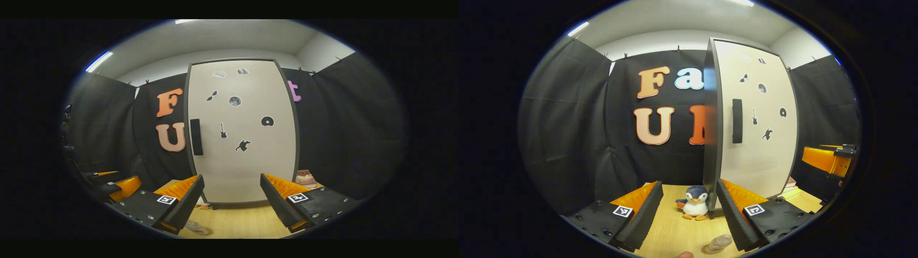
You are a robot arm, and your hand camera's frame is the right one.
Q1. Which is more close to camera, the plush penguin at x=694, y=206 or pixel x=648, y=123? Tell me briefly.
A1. The plush penguin at x=694, y=206.

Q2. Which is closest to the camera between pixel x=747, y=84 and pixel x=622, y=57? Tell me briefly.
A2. Pixel x=747, y=84 is closer.

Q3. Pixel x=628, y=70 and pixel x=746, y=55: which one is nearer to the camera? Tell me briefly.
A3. Pretty sure it's pixel x=746, y=55.

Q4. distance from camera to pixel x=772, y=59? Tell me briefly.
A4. Depth: 30.8 cm.

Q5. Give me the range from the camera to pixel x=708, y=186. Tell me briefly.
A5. Roughly 47.0 cm.

